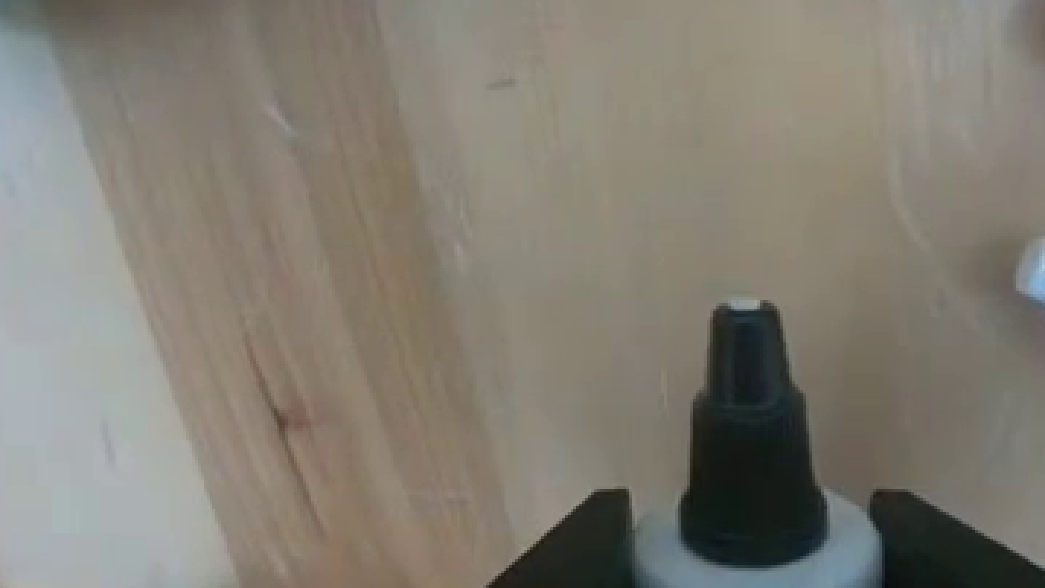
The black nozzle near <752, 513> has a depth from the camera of 8.9 cm.
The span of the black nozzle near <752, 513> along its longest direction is 2.5 cm.
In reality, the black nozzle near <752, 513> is 1.1 cm wide.
